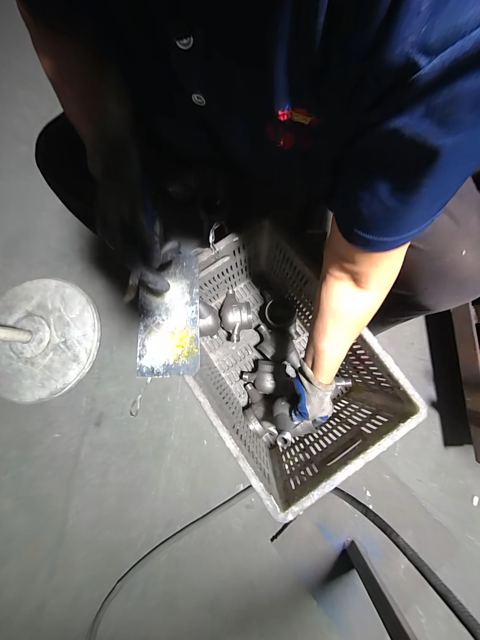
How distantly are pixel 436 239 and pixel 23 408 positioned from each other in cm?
104.3

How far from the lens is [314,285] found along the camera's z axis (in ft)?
1.526

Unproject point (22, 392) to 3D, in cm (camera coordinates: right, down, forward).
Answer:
(-64.2, 21.5, 67.8)

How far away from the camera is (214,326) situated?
610 mm

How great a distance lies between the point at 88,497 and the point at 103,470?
70 millimetres

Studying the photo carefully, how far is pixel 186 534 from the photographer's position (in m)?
0.592

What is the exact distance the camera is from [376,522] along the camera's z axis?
1.214 ft

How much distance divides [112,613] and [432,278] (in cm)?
98.3

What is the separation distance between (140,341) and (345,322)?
36.0 cm

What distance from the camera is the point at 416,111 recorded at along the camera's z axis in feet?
0.418

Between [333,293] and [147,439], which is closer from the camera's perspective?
[333,293]

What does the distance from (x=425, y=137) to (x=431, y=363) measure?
28.12 inches

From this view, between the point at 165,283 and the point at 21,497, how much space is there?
75.6cm

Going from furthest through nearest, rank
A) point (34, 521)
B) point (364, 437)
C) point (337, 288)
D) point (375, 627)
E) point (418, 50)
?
point (34, 521)
point (375, 627)
point (364, 437)
point (337, 288)
point (418, 50)

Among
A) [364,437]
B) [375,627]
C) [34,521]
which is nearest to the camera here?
[364,437]

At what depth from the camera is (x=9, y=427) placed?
0.682 meters

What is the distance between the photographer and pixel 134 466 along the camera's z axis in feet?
2.078

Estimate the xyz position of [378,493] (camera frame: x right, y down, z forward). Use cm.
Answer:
(34.9, 43.7, 58.0)

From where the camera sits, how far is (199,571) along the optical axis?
58.1 cm

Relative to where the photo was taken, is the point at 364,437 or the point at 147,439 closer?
the point at 364,437

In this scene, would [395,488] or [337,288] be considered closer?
[337,288]

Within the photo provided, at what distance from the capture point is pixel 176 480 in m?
0.620

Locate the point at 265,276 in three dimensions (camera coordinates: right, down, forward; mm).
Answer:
(78, -137, 718)
